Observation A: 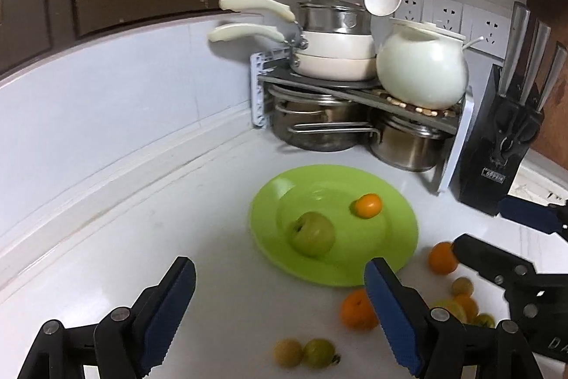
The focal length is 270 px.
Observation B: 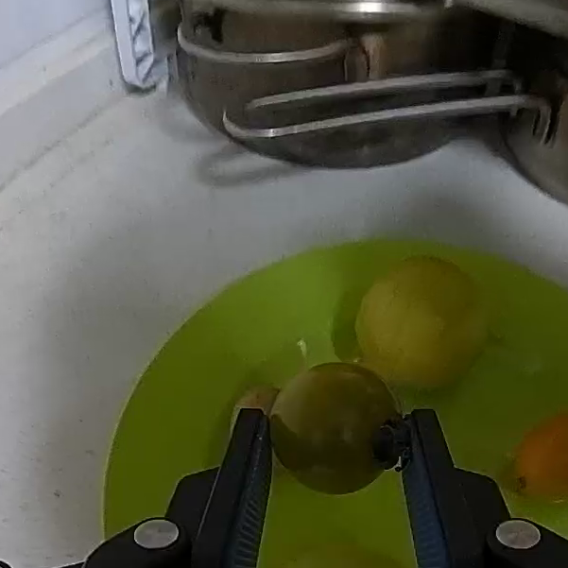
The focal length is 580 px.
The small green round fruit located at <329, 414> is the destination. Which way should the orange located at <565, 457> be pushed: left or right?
left
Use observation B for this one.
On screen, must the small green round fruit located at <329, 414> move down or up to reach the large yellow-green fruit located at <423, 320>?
up
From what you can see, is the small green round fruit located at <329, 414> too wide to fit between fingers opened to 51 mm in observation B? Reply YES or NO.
NO
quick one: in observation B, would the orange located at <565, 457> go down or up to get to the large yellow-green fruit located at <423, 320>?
up
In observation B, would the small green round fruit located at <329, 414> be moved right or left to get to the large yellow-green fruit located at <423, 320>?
right
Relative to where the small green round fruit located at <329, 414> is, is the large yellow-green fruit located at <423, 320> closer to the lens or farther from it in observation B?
farther
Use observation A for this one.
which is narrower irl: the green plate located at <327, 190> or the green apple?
the green apple
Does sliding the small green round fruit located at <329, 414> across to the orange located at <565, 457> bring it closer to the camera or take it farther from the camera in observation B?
farther
